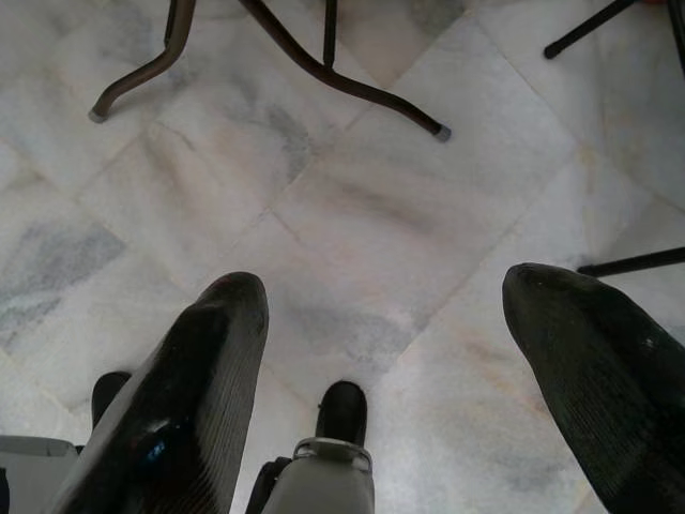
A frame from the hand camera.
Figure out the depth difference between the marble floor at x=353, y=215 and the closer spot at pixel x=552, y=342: roughly 629 mm
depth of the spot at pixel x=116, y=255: roughly 705 mm
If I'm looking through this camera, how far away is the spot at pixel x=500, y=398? roughly 641 mm
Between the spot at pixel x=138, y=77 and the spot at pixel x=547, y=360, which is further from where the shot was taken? the spot at pixel x=138, y=77
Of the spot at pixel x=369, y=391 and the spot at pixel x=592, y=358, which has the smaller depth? the spot at pixel x=592, y=358
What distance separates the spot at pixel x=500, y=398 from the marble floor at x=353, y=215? roughly 359 mm
